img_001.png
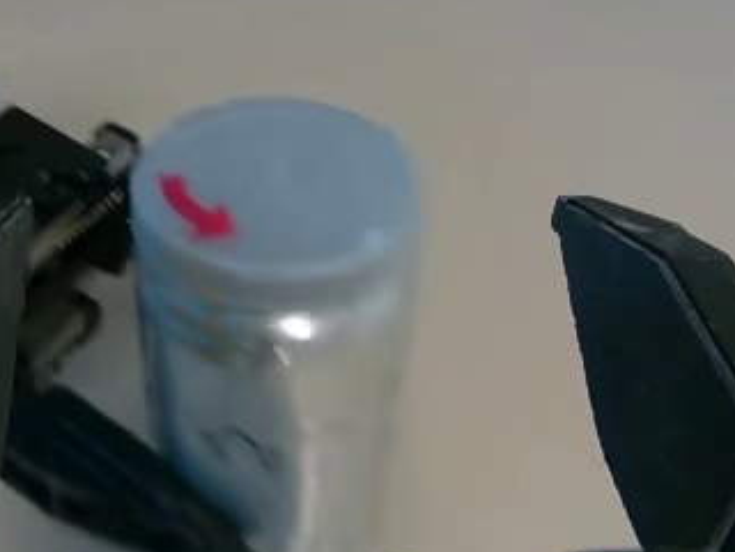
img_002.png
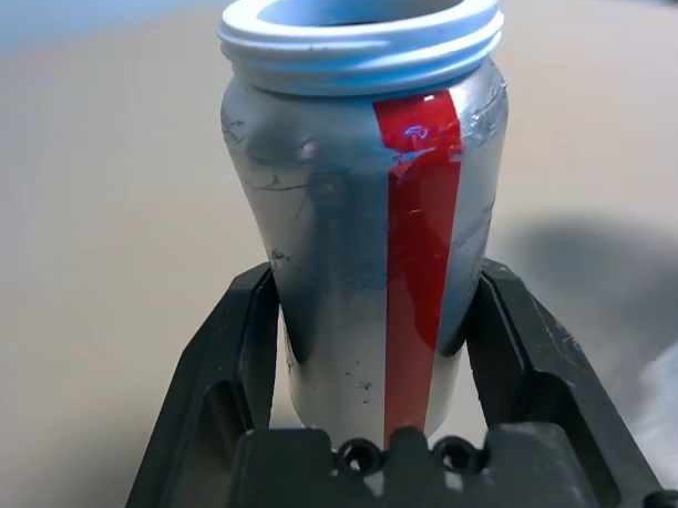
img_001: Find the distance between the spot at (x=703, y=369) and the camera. 3.8 inches
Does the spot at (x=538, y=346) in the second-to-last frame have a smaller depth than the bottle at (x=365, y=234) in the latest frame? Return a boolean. false
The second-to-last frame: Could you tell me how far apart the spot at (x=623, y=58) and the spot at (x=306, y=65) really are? 8.0 inches
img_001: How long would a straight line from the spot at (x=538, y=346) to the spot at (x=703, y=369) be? 12.2 inches
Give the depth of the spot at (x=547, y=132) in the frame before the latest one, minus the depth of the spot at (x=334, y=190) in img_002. 17.9 inches
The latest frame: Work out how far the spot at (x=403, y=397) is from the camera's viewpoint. 4.1 inches
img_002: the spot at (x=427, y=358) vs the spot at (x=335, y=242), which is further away the spot at (x=427, y=358)
